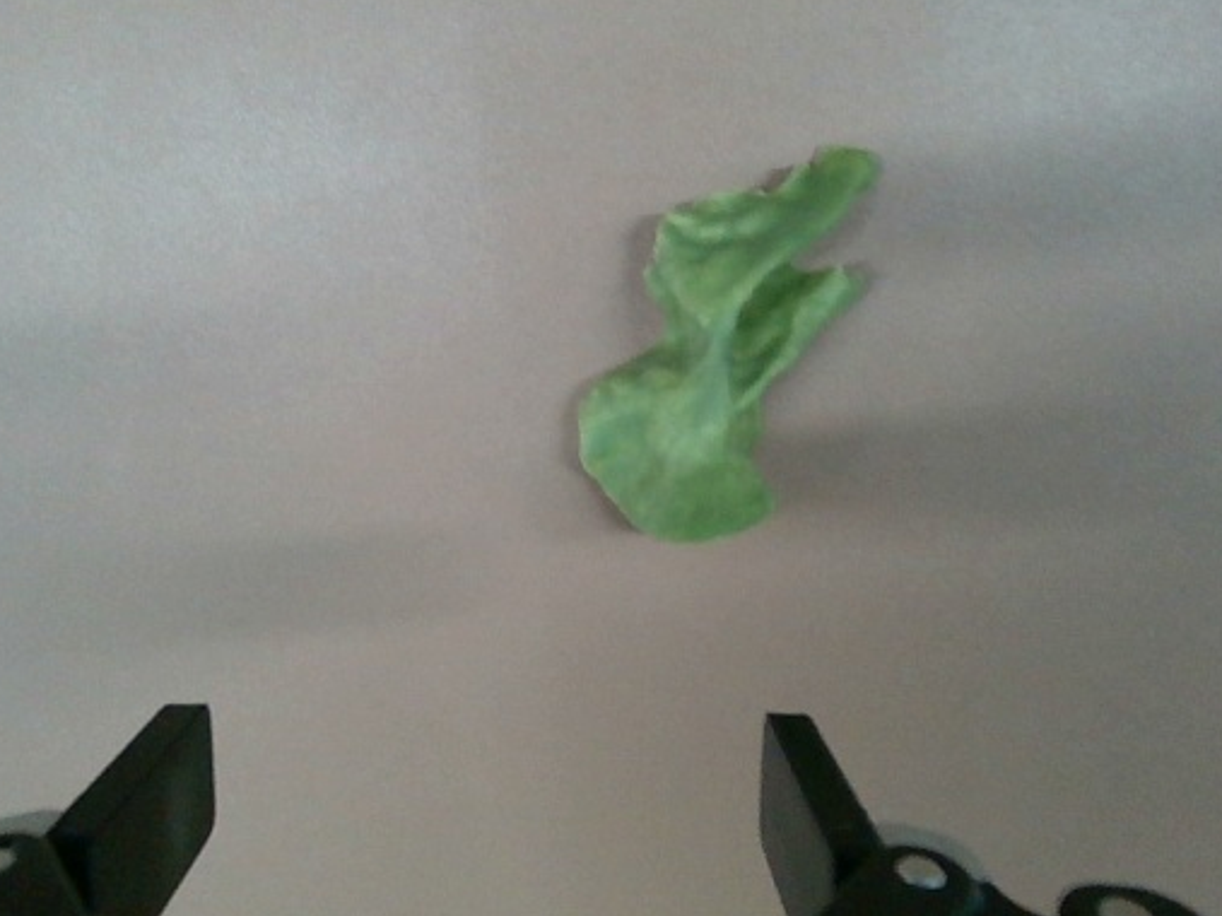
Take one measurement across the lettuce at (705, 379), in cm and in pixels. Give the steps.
Physical size: about 12.2 cm
Opposite edges: (644, 533), (790, 168)
Size in pixels = sqrt((790 - 644)^2 + (533 - 168)^2) = 393 px
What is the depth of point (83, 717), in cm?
35.3
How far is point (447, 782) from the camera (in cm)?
34.6
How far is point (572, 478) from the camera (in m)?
0.316
